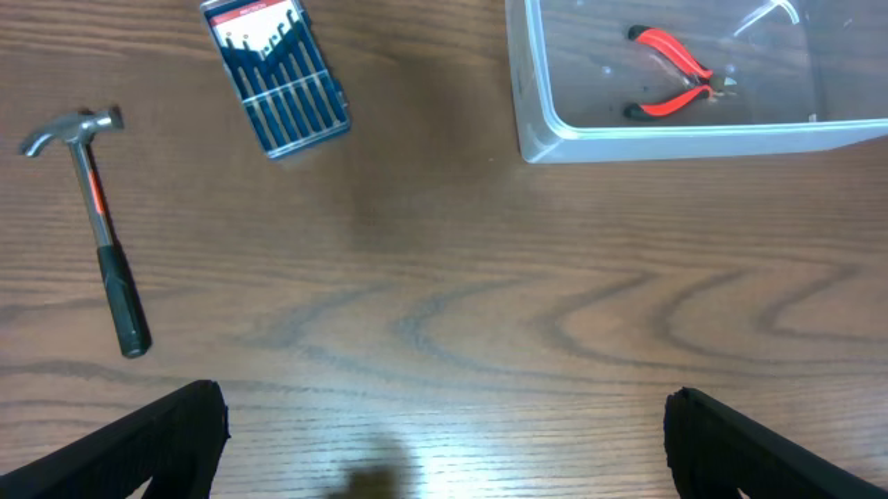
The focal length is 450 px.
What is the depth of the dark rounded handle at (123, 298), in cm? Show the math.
Physical size ~ 8.2 cm
Edges: (110, 246), (139, 356)
Size in pixels = sqrt((139 - 110)**2 + (356 - 246)**2) = 114 px
Distance = focal length * physical size / size in pixels = 450 * 8.2 / 114 = 32.4 cm
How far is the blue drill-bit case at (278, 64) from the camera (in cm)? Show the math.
Physical size ~ 7.0 cm
Edges: (234, 85), (316, 47)
Size in pixels = sqrt((316 - 234)**2 + (85 - 47)**2) = 90 px
Distance = focal length * physical size / size in pixels = 450 * 7.0 / 90 = 35.0 cm
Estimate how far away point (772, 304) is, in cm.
38.6
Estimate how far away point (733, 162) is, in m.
0.40
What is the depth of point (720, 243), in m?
0.39
